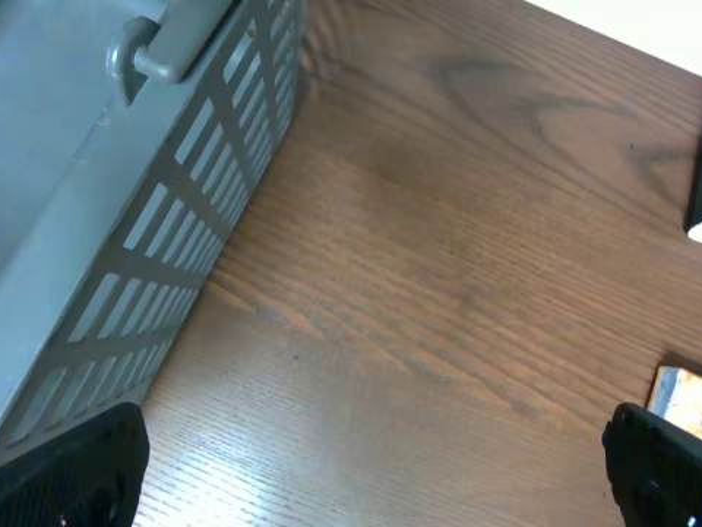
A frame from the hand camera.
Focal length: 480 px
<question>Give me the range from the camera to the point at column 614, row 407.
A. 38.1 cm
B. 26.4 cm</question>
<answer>A</answer>
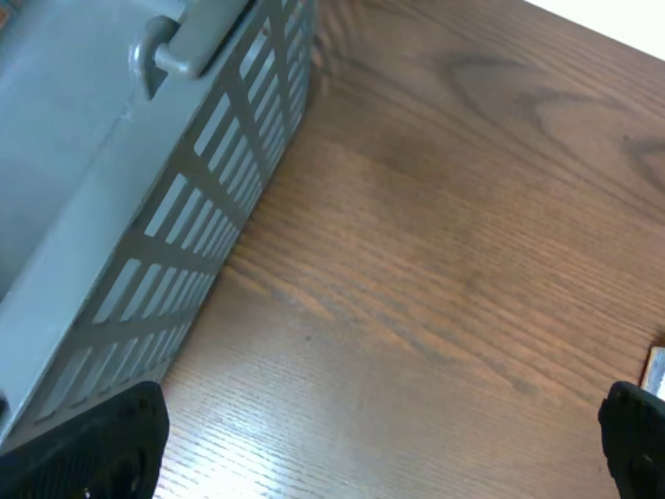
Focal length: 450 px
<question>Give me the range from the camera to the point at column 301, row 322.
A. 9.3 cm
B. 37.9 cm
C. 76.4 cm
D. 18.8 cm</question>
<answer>B</answer>
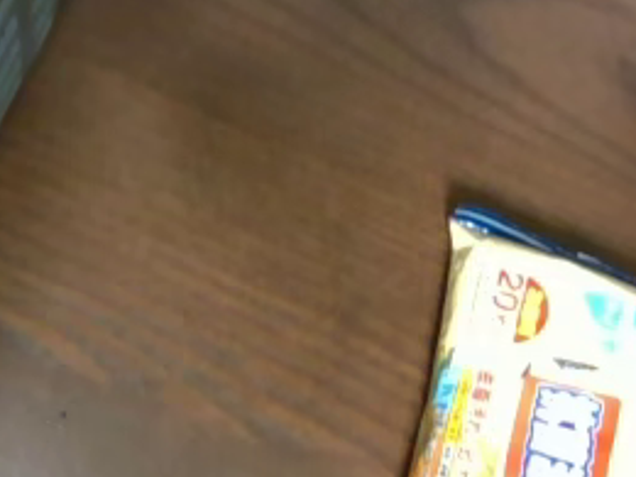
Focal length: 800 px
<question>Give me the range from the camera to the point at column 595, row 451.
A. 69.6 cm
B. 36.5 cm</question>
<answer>B</answer>
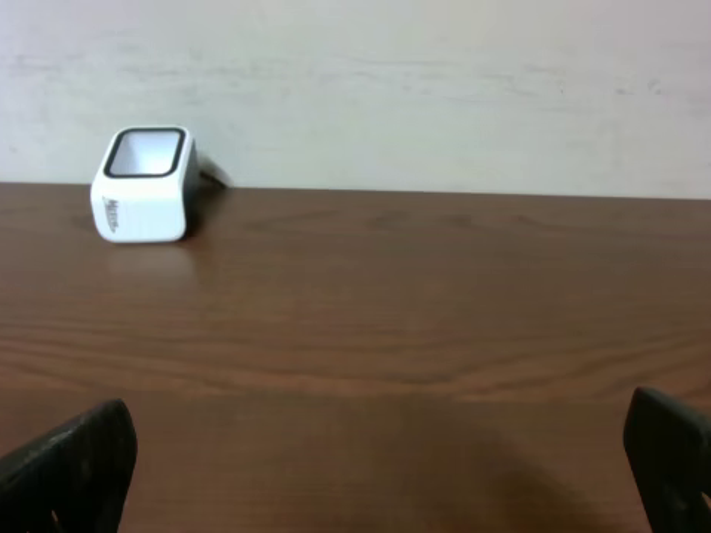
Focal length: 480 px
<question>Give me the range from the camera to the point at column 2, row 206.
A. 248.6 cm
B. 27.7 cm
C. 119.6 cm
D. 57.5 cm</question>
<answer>D</answer>
